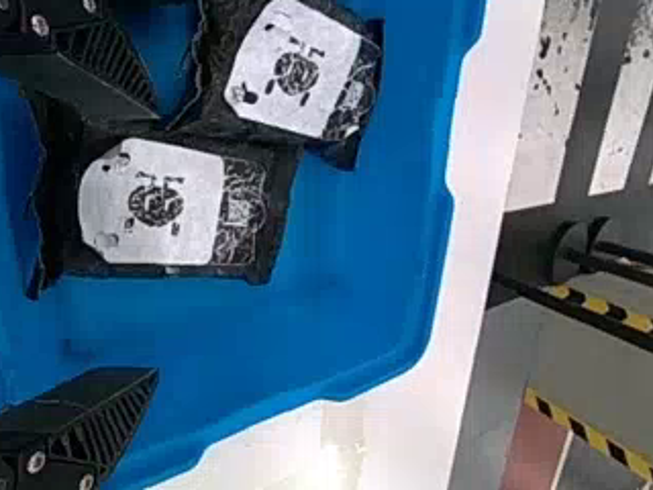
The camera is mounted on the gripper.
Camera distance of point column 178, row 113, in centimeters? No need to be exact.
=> 20 centimeters
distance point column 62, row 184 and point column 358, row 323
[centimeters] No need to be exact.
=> 20 centimeters
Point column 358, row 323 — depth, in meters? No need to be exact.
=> 0.31 meters
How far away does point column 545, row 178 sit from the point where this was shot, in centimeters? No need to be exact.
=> 194 centimeters
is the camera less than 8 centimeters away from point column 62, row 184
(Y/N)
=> N
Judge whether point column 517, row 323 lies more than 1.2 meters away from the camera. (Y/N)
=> Y
